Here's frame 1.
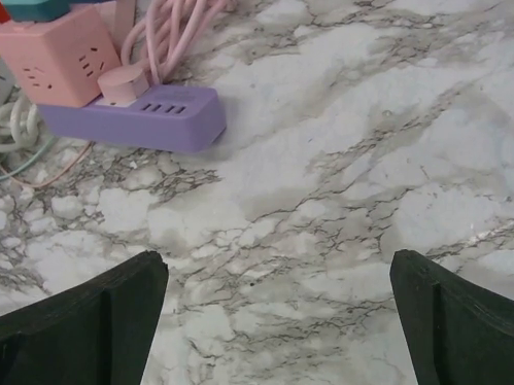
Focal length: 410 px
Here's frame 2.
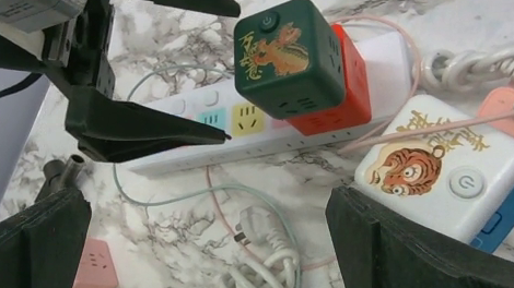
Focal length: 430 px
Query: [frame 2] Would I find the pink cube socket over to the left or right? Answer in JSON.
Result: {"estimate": "left"}
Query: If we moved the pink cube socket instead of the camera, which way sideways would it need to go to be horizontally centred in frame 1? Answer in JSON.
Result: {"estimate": "right"}
